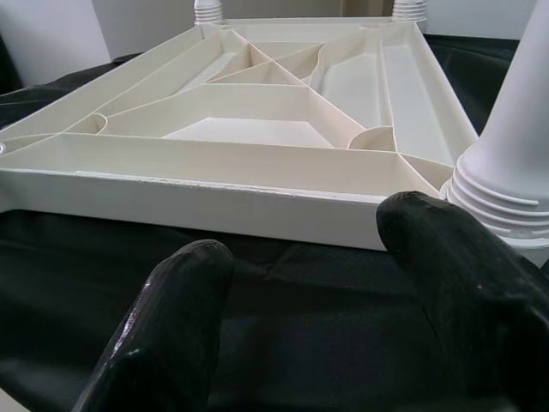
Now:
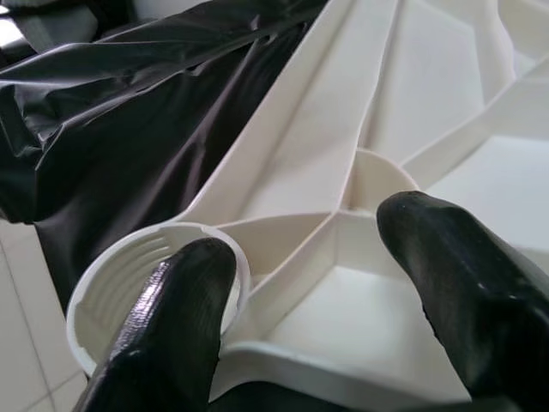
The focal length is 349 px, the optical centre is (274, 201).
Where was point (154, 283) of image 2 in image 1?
on the gripper
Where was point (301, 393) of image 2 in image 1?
[56, 213]
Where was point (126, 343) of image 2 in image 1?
on the gripper
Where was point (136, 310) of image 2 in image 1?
on the gripper
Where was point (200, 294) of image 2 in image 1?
on the gripper
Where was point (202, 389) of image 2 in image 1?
on the gripper
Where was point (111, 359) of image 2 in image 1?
on the gripper
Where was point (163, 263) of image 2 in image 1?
on the gripper
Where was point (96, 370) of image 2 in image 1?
on the gripper
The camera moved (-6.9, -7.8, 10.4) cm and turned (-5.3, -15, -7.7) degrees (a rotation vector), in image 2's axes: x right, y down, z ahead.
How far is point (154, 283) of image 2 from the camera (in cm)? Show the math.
Match in image 1: it moves with the camera, so can't triangulate
Depth by eye ≈ 7.3 cm
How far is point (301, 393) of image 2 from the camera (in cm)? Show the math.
Match in image 1: (56, 213)
Lens distortion: small
With the camera's turn undone = (56, 213) rotated by (5.3, 15, 7.7) degrees = (169, 161)
Shift in y = 161 - 393 = -232 px
Pixels from centre = 161 - 201 = -40 px
Depth = (focal length · move down - pixels from centre · move ahead) / shift = (349 · (-7.8) - (-40) · 10.4) / (-232) = (-2722.2 - (-416)) / (-232) = -2306.2 / (-232) = 9.9 cm
